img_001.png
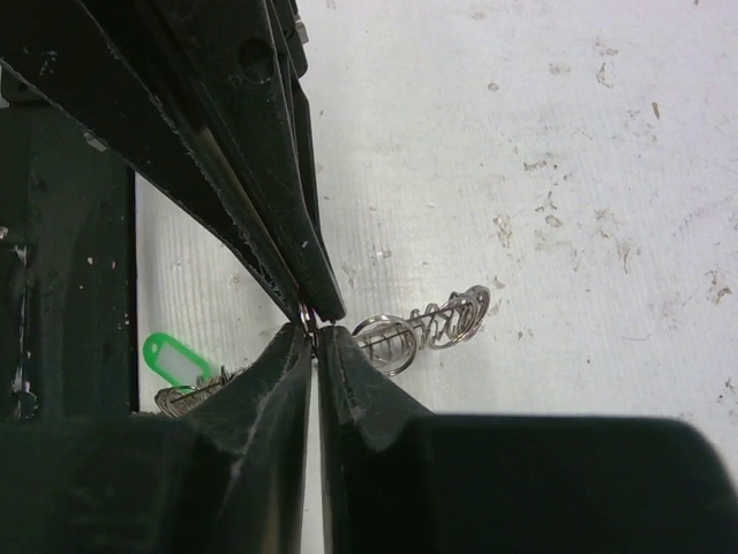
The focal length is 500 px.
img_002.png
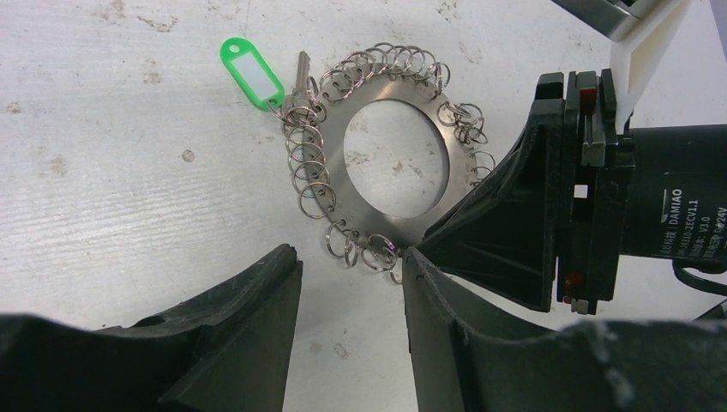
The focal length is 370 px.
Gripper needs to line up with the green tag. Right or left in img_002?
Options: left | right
left

